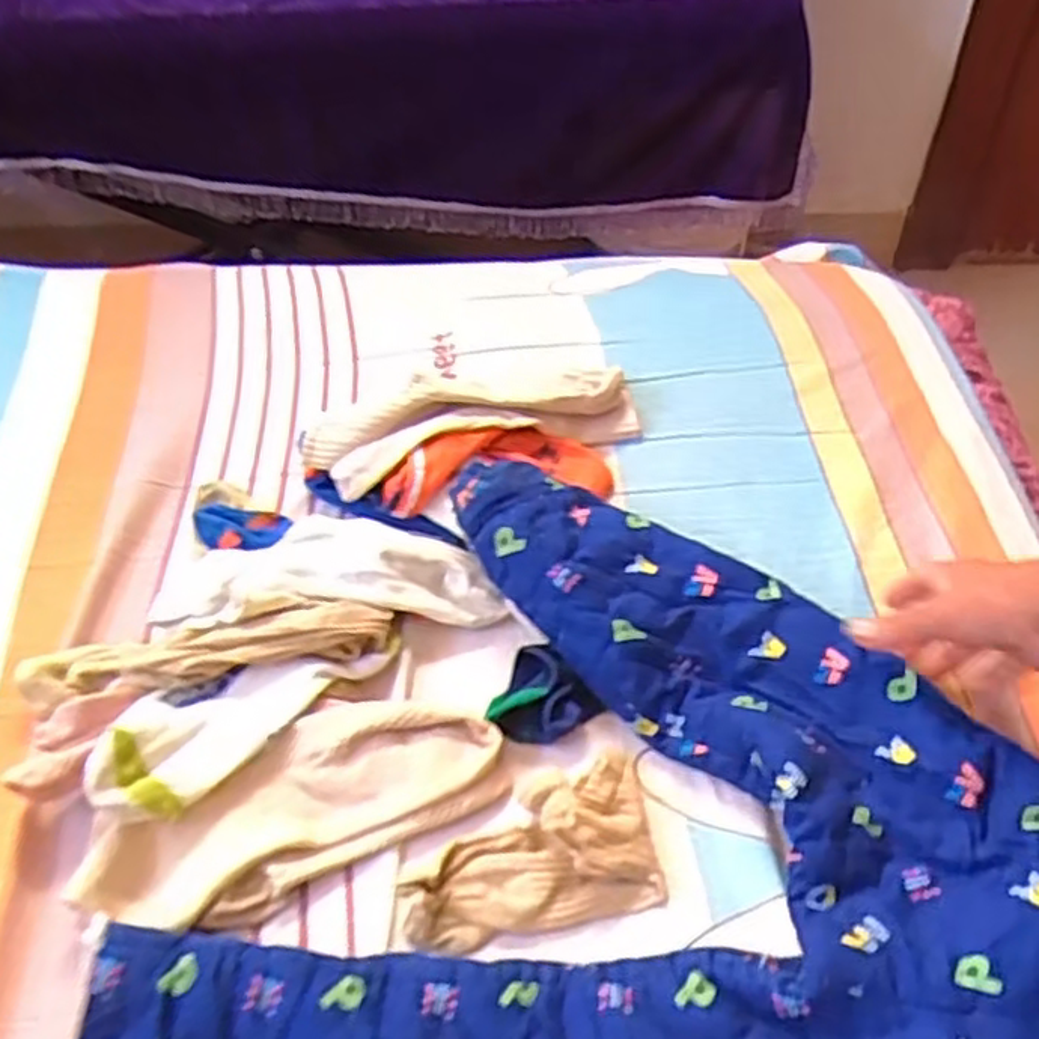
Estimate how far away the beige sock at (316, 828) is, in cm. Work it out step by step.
Opposite edges: (92, 913), (477, 716)
Physical span ≈ 23.5 cm
Span in pixels = sqrt((477 - 92)^2 + (913 - 716)^2) = 432 px
Focal length ≈ 920 px
Distance = focal length * physical span / span in pixels = 920 * 23.5 / 432 = 50.0 cm
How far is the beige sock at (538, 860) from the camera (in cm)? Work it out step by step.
Opposite edges: (397, 888), (649, 825)
Physical span ≈ 13.6 cm
Span in pixels = sqrt((649 - 397)^2 + (888 - 825)^2) = 260 px
Distance = focal length * physical span / span in pixels = 920 * 13.6 / 260 = 48.1 cm
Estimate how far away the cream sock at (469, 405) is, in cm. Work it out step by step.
Opposite edges: (302, 457), (627, 383)
Physical span ≈ 24.1 cm
Span in pixels = sqrt((627 - 302)^2 + (457 - 383)^2) = 333 px
Distance = focal length * physical span / span in pixels = 920 * 24.1 / 333 = 66.6 cm
